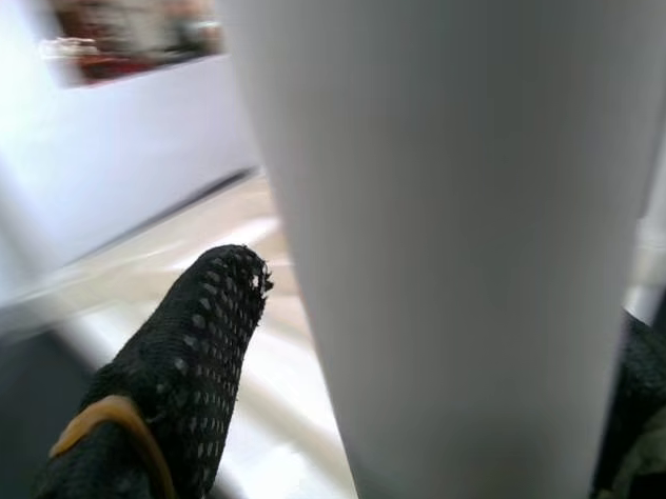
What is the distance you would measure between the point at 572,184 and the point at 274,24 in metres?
0.031

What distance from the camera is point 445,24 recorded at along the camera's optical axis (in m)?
0.032

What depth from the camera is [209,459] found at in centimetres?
6.2

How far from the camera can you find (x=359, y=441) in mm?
62

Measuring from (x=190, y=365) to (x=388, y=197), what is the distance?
3.9 cm

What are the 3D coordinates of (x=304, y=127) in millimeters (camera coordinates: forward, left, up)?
(41, 3, 12)

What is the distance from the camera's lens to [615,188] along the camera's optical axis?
4.0 centimetres

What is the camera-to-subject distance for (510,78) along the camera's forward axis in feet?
0.110

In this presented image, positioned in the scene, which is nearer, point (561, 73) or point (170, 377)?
point (561, 73)

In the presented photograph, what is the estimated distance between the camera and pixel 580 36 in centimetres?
3.2

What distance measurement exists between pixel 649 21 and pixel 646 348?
0.047 meters

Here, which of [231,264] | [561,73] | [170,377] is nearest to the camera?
[561,73]

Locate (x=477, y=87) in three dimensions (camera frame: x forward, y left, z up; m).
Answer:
(0.034, -0.012, 0.013)

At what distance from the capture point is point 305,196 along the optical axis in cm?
4.7

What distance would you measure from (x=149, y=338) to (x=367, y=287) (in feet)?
0.117

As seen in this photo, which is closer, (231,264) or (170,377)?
(170,377)

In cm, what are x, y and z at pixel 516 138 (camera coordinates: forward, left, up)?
(3.5, -1.6, 0.9)

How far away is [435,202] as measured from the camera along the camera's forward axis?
0.039 meters

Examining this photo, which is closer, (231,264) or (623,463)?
(623,463)

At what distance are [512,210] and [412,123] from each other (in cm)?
1.2

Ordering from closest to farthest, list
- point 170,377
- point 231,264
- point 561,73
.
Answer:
1. point 561,73
2. point 170,377
3. point 231,264

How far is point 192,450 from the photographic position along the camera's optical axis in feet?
0.197
